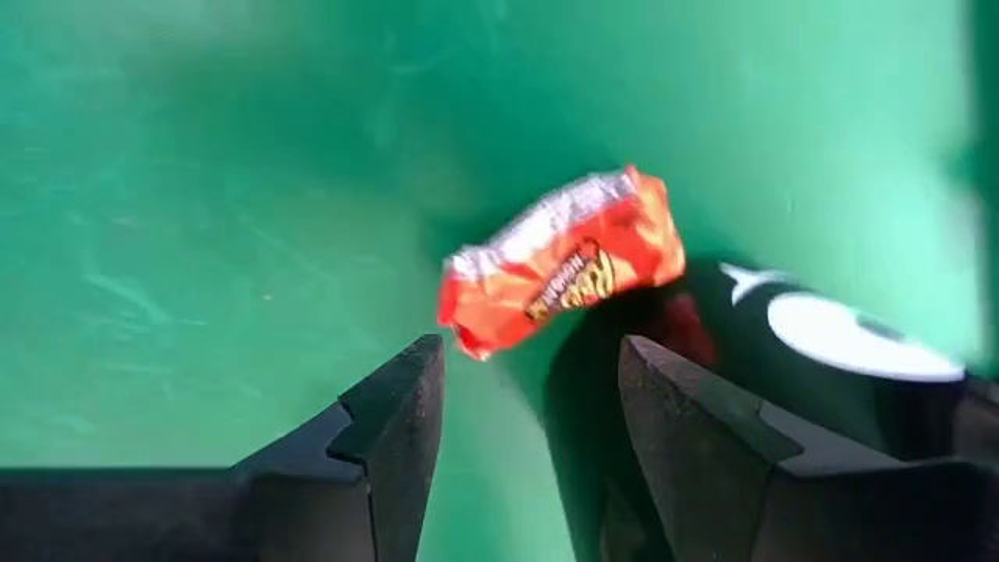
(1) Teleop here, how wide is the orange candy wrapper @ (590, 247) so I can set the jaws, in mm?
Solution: Approximately 31 mm.
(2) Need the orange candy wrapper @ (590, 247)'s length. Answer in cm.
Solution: I'd put the orange candy wrapper @ (590, 247) at 7.2 cm.
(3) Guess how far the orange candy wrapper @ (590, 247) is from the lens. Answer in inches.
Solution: 5.7 in from the camera.
